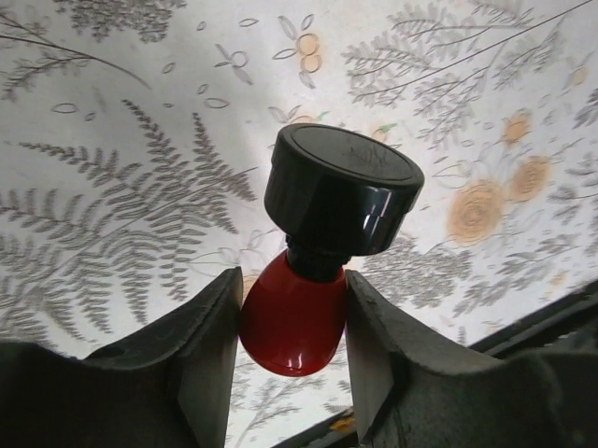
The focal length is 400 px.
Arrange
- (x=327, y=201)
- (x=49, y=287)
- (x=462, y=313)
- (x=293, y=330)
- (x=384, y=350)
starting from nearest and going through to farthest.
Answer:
1. (x=384, y=350)
2. (x=327, y=201)
3. (x=293, y=330)
4. (x=49, y=287)
5. (x=462, y=313)

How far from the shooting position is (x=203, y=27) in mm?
163

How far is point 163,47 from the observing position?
16.1cm

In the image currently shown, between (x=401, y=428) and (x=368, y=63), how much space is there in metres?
0.168

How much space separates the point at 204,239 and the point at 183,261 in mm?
15

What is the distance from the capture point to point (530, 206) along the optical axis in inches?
10.30

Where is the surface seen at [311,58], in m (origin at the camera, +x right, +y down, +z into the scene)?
(0.006, -0.075, 0.182)

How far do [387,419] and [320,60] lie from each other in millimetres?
156

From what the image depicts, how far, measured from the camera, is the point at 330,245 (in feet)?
0.335

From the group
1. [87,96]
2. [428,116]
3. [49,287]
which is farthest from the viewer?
[428,116]

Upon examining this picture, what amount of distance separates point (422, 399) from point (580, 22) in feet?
0.838

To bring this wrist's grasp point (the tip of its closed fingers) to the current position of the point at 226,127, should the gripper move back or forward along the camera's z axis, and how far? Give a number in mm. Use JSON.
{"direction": "forward", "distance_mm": 32}

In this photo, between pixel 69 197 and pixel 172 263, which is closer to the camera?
pixel 69 197

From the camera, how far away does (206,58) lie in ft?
0.550

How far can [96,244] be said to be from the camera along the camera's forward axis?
18.1 cm

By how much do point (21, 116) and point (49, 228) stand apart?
4.7cm

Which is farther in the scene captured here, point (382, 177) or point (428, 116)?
point (428, 116)

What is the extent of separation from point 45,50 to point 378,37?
0.458ft

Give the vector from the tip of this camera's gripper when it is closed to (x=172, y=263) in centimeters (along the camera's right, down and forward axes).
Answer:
(-5.9, -0.1, 4.8)

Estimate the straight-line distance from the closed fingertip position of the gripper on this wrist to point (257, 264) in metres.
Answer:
0.066

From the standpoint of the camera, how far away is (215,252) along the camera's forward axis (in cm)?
20.2

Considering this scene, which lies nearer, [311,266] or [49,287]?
[311,266]

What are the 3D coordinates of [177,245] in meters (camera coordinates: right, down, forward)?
(-0.059, 0.010, 0.194)

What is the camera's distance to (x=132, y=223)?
7.21 inches

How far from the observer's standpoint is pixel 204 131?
7.03 inches

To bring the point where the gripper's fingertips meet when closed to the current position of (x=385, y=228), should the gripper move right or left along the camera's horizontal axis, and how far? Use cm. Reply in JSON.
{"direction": "right", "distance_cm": 2.4}

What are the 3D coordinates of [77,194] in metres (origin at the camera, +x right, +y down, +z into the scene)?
(-0.095, -0.013, 0.171)
